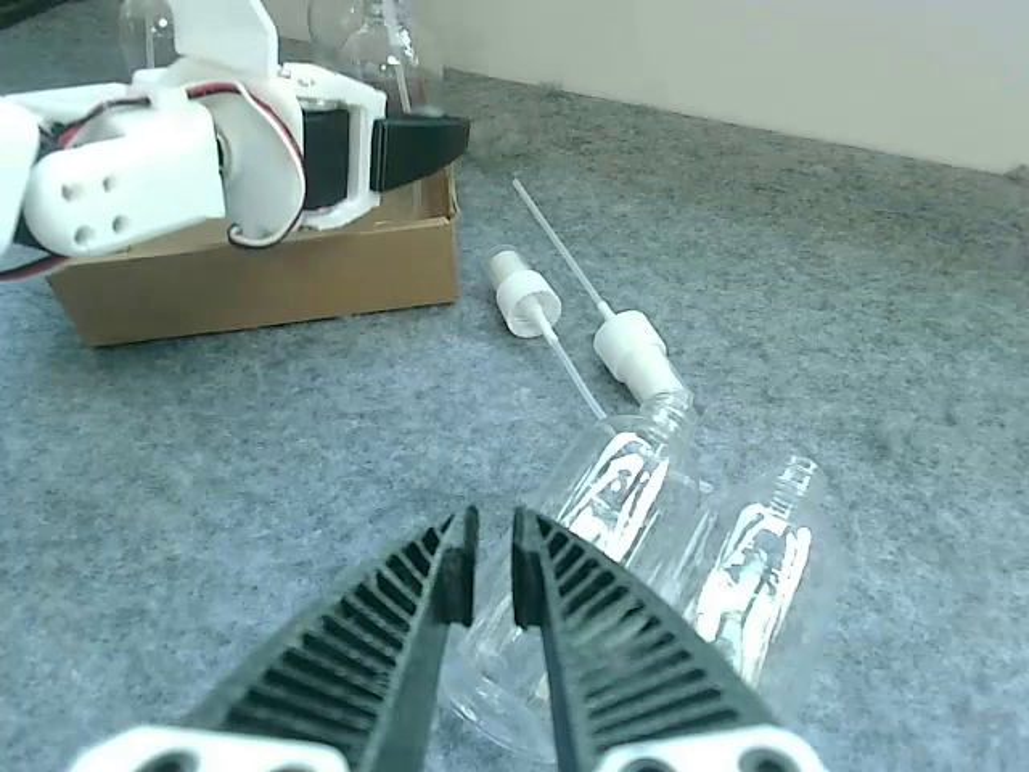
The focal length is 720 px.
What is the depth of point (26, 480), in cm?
24.7
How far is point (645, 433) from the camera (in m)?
0.22
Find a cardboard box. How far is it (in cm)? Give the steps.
Position in the image: (177, 285)
Edge pixels: (71, 318), (454, 235)
Span in pixels = sqrt((454 - 71)^2 + (318 - 235)^2) = 392 px
Actual span: about 15.0 cm
Depth = focal length * actual span / span in pixels = 720 * 15.0 / 392 = 27.6 cm
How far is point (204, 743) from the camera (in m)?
0.07
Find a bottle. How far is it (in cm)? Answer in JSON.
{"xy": [623, 486], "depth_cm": 20.1}
